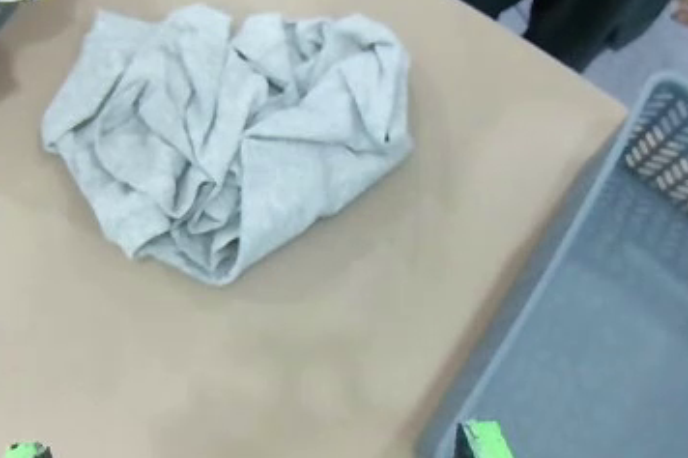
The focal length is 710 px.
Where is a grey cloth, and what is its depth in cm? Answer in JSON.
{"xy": [209, 142], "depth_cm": 46.7}
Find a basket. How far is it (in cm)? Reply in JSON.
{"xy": [656, 364], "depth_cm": 48.0}
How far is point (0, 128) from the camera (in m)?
0.517
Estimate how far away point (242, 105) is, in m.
0.471
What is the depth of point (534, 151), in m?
0.514
